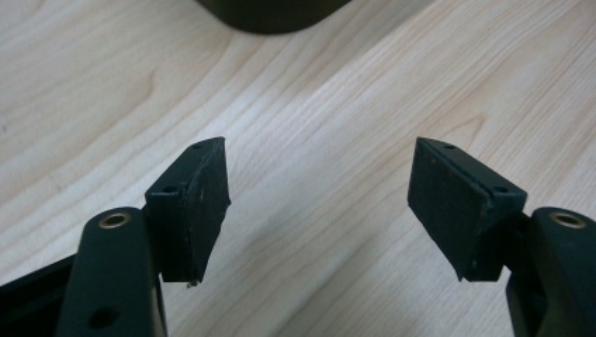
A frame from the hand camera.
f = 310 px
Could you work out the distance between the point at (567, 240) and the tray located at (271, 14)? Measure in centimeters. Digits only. 15.2
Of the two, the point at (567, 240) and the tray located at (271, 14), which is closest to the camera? point at (567, 240)
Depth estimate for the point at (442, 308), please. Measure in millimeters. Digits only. 116
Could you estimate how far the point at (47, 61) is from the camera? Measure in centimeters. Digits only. 16.3
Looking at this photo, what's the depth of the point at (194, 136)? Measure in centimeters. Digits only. 14.5
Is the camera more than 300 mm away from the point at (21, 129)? no
